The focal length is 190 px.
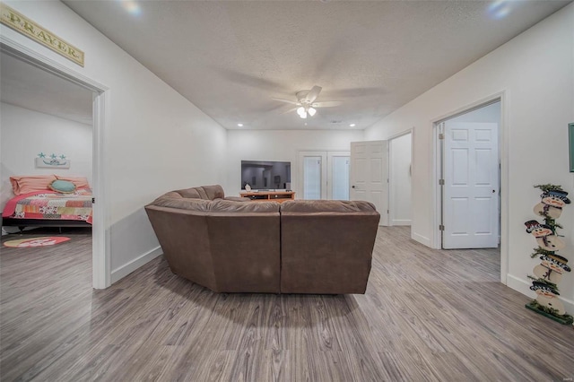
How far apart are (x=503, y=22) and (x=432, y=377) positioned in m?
2.96

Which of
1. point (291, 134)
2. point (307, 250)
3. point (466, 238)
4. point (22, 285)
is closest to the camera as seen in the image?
point (307, 250)

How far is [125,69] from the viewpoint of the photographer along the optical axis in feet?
7.04

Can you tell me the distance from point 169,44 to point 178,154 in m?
1.64

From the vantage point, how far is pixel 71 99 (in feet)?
11.4

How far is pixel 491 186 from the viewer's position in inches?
116

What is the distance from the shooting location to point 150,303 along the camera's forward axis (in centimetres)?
169

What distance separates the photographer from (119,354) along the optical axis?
119cm

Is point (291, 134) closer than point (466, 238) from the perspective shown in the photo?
No

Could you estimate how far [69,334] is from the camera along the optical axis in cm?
134

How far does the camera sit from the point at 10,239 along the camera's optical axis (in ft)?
10.7

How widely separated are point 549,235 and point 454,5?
6.79 feet

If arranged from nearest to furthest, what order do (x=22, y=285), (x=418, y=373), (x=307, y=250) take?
1. (x=418, y=373)
2. (x=307, y=250)
3. (x=22, y=285)

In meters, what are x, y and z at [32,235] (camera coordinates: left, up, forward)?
(4.85, -0.85, 3.54)

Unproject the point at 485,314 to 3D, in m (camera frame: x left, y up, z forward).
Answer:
(-1.68, -1.04, 1.57)

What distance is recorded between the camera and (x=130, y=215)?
2.23 meters

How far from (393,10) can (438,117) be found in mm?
1926

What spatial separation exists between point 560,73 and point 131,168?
14.2ft

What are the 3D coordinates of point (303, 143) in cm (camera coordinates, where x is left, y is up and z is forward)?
(-49, 139, 548)

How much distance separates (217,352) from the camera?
121cm

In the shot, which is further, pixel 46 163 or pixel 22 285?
pixel 46 163

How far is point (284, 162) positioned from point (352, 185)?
1933 millimetres
